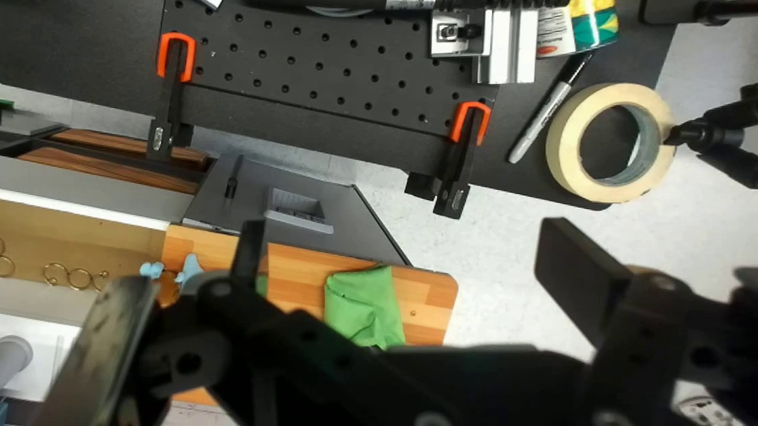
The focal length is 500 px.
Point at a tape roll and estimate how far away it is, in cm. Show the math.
Location: (630, 184)
Edges: (610, 84), (610, 202)
Apparent span = 202 - 84 = 118 px
True span ~ 13.3 cm
Distance from the camera = focal length * true span / apparent span = 500 * 13.3 / 118 = 56.4 cm
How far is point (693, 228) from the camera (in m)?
1.306
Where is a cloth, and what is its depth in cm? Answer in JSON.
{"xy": [361, 304], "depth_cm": 65.4}
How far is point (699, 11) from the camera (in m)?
0.518
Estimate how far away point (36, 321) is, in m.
0.682
